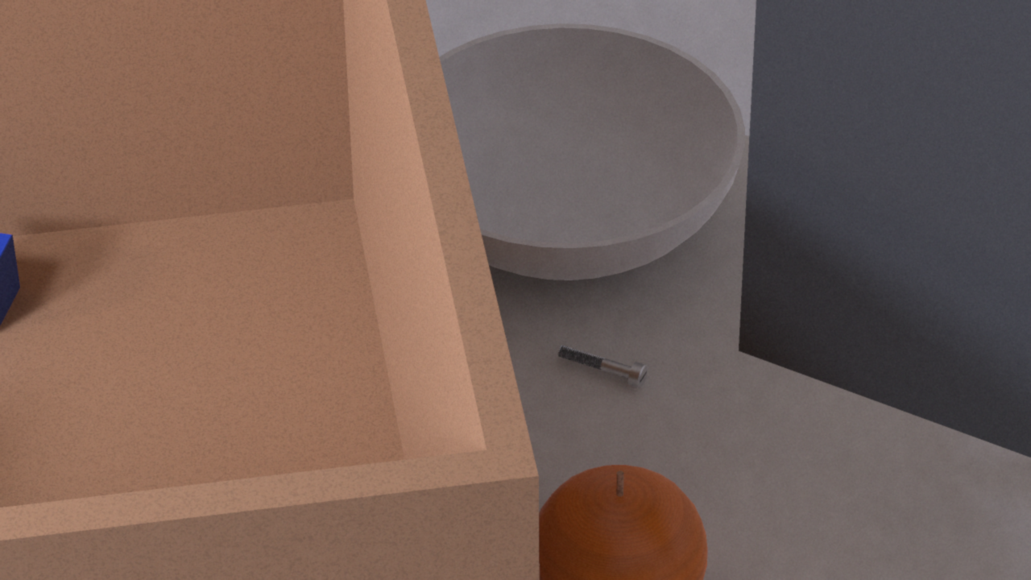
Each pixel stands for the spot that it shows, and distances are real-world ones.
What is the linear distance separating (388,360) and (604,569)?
0.164m

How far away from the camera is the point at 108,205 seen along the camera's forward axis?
132.3cm

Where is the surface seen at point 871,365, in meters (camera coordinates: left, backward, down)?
(-0.119, -1.091, 0.025)

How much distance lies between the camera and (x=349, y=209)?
133.7 centimetres

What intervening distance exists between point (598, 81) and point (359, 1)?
0.194m

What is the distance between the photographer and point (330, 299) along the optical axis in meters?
1.295

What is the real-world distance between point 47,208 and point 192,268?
6.5 centimetres

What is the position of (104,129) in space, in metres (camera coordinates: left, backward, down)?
(0.163, -1.297, -0.064)

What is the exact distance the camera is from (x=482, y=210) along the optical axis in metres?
1.333

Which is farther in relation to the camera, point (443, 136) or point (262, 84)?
point (262, 84)

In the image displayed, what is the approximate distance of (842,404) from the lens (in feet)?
4.107

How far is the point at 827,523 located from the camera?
120.5 centimetres

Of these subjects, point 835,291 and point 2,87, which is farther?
point 2,87

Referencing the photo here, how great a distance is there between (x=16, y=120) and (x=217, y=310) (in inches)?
4.27

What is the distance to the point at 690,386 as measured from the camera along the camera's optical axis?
1260mm

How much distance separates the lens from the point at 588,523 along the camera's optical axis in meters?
1.129

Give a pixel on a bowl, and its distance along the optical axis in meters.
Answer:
(589, 147), 1.361 meters

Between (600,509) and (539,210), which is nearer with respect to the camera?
(600,509)
